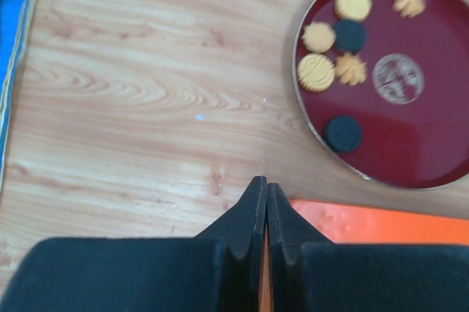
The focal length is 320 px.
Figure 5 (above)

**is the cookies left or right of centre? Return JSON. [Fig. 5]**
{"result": "right"}

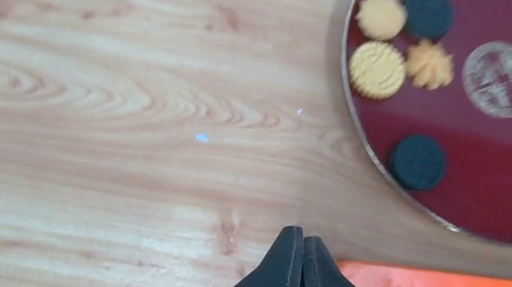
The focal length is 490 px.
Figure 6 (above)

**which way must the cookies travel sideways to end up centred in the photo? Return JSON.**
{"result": "left"}

